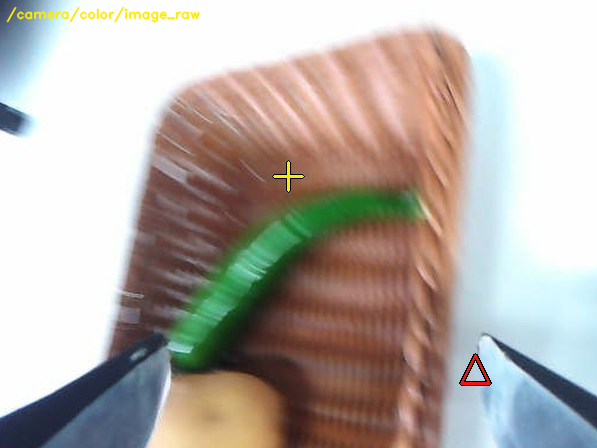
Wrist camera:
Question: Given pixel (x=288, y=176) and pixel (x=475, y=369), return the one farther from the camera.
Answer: pixel (x=288, y=176)

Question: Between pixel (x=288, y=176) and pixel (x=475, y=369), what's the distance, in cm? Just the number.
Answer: 16.2

